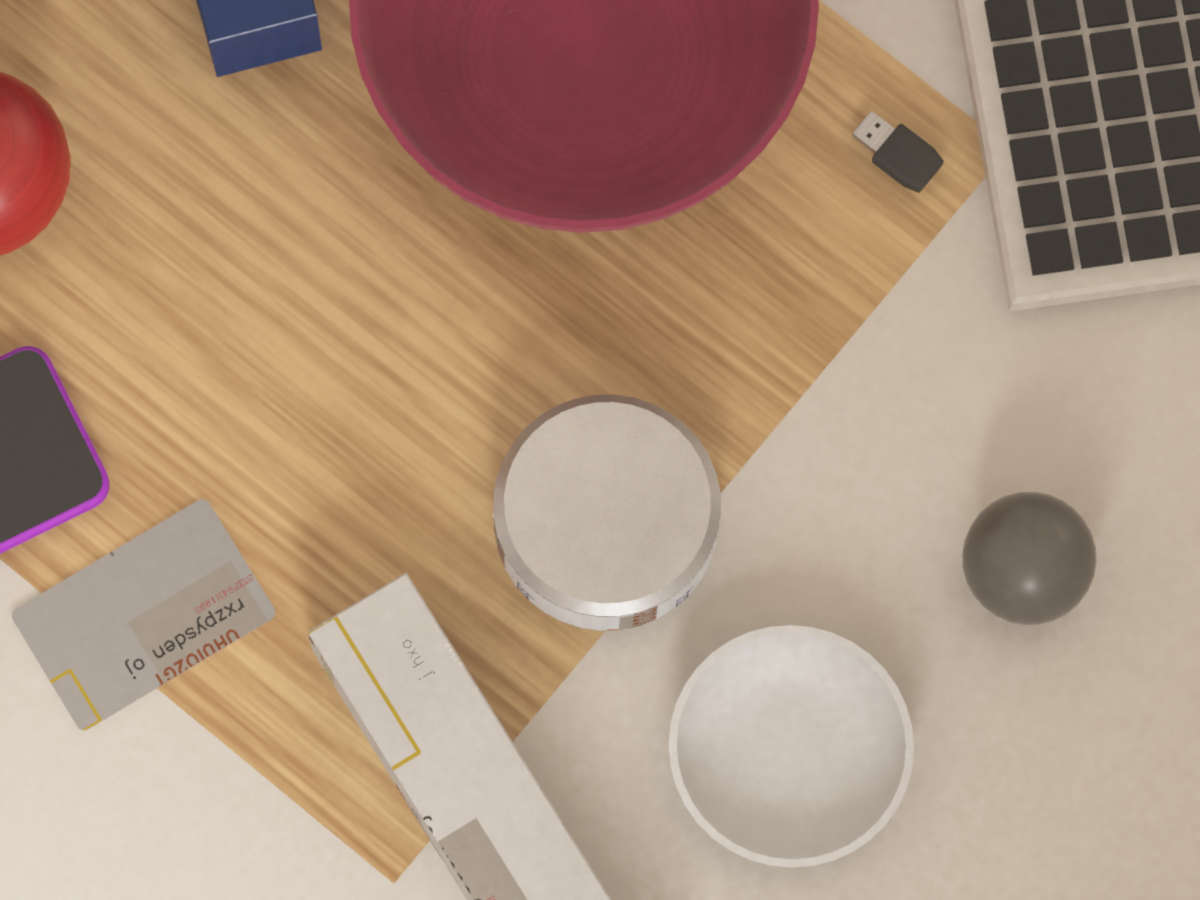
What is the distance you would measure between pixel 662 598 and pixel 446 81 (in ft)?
0.737

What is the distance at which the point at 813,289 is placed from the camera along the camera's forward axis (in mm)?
1726

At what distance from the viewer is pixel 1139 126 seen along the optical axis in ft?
5.662

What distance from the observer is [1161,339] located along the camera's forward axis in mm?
1724

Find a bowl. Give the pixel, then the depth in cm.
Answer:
(791,746), 168.0 cm

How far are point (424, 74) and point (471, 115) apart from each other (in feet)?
0.080

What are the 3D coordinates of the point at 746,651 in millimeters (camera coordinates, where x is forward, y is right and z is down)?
(1675, 55, 75)

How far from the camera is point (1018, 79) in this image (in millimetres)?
1730

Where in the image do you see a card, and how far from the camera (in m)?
[143,614], 1.691 m

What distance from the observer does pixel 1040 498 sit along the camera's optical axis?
1.666 m

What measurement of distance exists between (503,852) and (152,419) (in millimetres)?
221

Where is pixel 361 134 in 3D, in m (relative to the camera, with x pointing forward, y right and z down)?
(1.738, -0.092, -0.122)

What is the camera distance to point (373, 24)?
1.706 meters

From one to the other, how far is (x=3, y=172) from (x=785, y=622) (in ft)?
1.108

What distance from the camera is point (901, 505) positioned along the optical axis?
5.599 feet

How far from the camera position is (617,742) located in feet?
5.523
